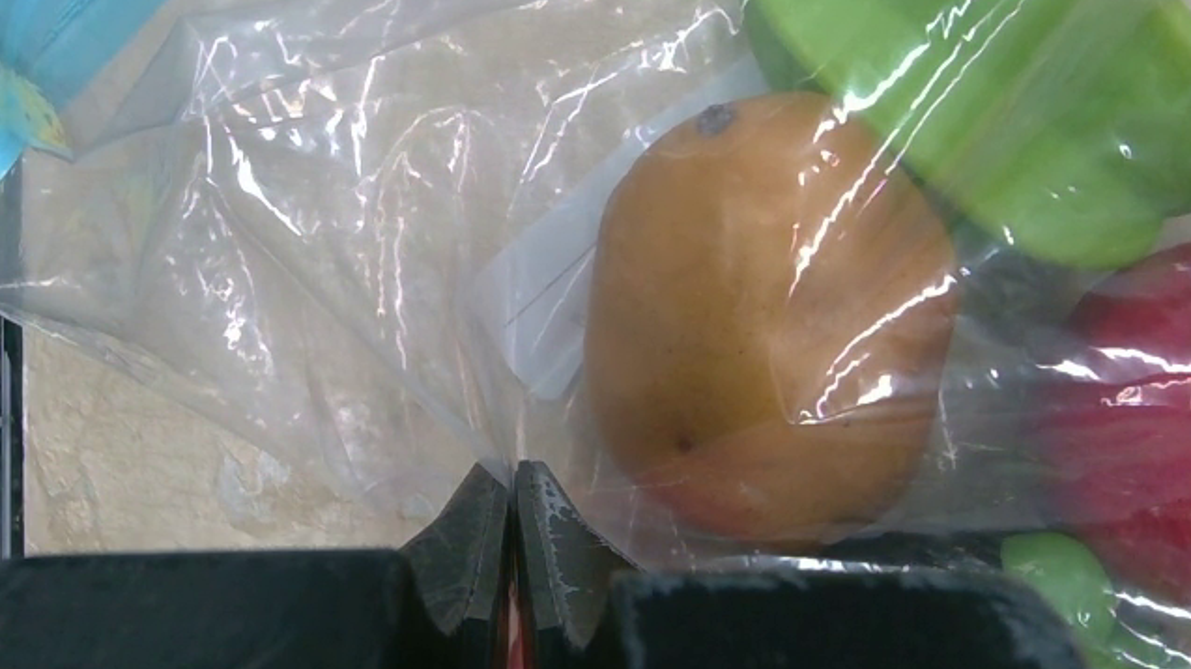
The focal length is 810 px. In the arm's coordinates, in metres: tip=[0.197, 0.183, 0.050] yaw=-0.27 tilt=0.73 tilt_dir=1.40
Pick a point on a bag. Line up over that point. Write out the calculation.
Bag: at (696, 156)
Going straight down, the gripper lands at: (529, 426)
Offset right in the picture ≈ 0.031 m
Offset up in the picture ≈ 0.054 m
Picture right, in the arm's axes = (cos(yaw), sin(yaw)) = (cos(-0.27), sin(-0.27)) = (0.964, -0.267)
Picture up, in the arm's axes = (-sin(yaw), cos(yaw)) = (0.267, 0.964)
Move = offset right × picture right + offset up × picture up = 0.031 × (0.964, -0.267) + 0.054 × (0.267, 0.964) = (0.044, 0.044) m
Goal = tip + move = (0.197, 0.183) + (0.044, 0.044) = (0.241, 0.227) m
Length of the move = √(0.044² + 0.044²) = 0.062 m
Lined up before moving (within 0.02 m)? 0.062 ≥ 0.02, so no
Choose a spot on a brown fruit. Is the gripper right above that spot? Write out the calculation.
Brown fruit: at (773, 298)
Going straight down, the gripper lands at: (529, 426)
Offset right in the picture ≈ 0.042 m
Offset up in the picture ≈ 0.031 m
Picture right, in the arm's axes = (cos(yaw), sin(yaw)) = (cos(-0.27), sin(-0.27)) = (0.964, -0.267)
Picture up, in the arm's axes = (-sin(yaw), cos(yaw)) = (0.267, 0.964)
Move = offset right × picture right + offset up × picture up = 0.042 × (0.964, -0.267) + 0.031 × (0.267, 0.964) = (0.049, 0.019) m
Goal = tip + move = (0.197, 0.183) + (0.049, 0.019) = (0.246, 0.202) m
Length of the move = √(0.049² + 0.019²) = 0.053 m
Lined up (within 0.02 m)? 0.053 ≥ 0.02, so no
